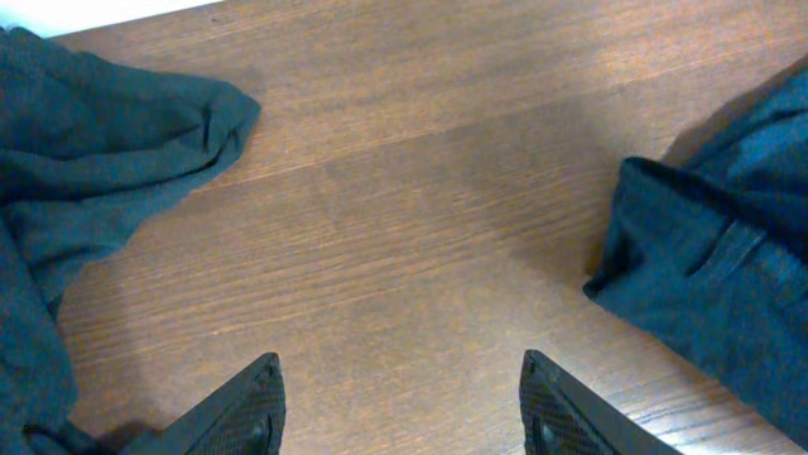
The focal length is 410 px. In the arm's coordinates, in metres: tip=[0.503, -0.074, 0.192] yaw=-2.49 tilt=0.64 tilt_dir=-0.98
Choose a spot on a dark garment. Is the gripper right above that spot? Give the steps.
Dark garment: pixel (121, 134)
Where the gripper would land: (391, 326)
Error right in the picture ~ -0.188 m
Error up in the picture ~ 0.128 m
Picture right, in the arm's axes = (cos(yaw), sin(yaw)) = (cos(-2.49), sin(-2.49)) = (-0.795, -0.606)
Picture up, in the arm's axes = (-sin(yaw), cos(yaw)) = (0.606, -0.795)
Move = error right * picture right + error up * picture up = -0.188 * (-0.795, -0.606) + 0.128 * (0.606, -0.795) = (0.227, 0.012) m
Goal = tip + move = (0.503, -0.074) + (0.227, 0.012) = (0.730, -0.062) m
Distance to move = sqrt(0.227**2 + 0.012**2) = 0.227 m
Lined up (within 0.02 m)? 0.227 >= 0.02, so no
